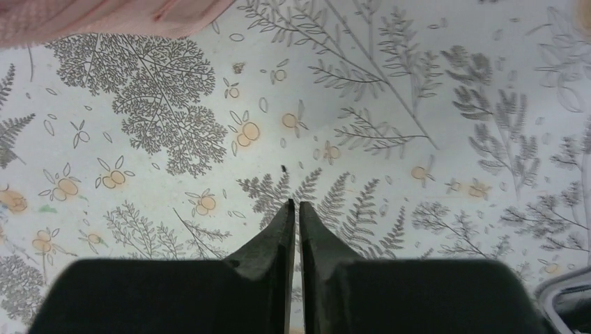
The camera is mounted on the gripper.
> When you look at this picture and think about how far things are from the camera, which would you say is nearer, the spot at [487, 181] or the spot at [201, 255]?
The spot at [487, 181].
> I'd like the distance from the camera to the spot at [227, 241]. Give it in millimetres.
Around 216 millimetres.
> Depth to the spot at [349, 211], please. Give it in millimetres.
Around 204 millimetres.
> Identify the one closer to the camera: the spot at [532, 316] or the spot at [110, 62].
The spot at [532, 316].
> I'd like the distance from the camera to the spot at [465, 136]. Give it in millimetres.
Around 181 millimetres.
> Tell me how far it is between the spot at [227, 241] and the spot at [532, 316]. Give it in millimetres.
Around 204 millimetres.
